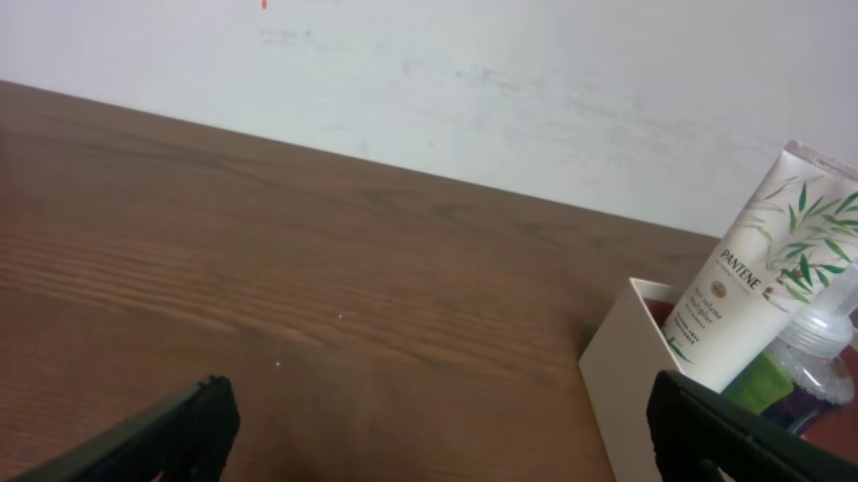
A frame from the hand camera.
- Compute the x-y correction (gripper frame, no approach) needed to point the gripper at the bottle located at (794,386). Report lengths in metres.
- 0.214 metres to the right and 0.116 metres down
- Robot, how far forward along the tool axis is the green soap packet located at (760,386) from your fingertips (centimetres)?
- About 13.0 centimetres
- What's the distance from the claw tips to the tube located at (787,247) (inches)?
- About 9.1 inches
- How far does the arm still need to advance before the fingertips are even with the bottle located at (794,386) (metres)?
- About 0.121 metres
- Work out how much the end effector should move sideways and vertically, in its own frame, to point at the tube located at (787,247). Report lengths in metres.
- 0.187 metres to the right and 0.030 metres down
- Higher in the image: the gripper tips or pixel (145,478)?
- The gripper tips
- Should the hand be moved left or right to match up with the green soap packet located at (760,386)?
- Right
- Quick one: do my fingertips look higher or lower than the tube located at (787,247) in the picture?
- Lower
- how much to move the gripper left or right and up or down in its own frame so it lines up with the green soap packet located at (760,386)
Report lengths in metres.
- 0.204 metres to the right and 0.126 metres down
